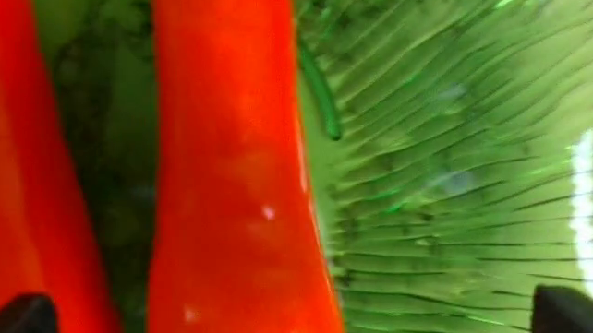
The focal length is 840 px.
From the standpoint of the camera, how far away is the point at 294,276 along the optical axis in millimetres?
149

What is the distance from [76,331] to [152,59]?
2.33 inches

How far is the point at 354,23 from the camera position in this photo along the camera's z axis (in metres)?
0.18

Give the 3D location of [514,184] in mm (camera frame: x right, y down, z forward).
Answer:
(46, 4, 182)

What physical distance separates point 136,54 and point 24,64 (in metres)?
0.03

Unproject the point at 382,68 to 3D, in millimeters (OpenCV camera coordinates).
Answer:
(19, -21, 180)

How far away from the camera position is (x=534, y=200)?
0.18 metres

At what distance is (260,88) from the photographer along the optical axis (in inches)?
5.83

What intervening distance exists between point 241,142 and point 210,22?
22mm

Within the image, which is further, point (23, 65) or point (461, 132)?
point (461, 132)

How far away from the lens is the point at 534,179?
179 millimetres

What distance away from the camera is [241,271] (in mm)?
147

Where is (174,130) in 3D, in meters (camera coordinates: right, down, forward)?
(-0.022, -0.007, 0.152)

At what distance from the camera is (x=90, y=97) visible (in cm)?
17.9

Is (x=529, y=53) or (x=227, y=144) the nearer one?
(x=227, y=144)

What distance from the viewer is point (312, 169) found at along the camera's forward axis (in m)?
0.19

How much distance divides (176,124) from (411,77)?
0.06m

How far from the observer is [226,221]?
0.15 meters

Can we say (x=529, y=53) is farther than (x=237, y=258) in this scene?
Yes

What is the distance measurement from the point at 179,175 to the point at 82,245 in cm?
2.6

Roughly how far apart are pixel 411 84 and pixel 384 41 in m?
0.01
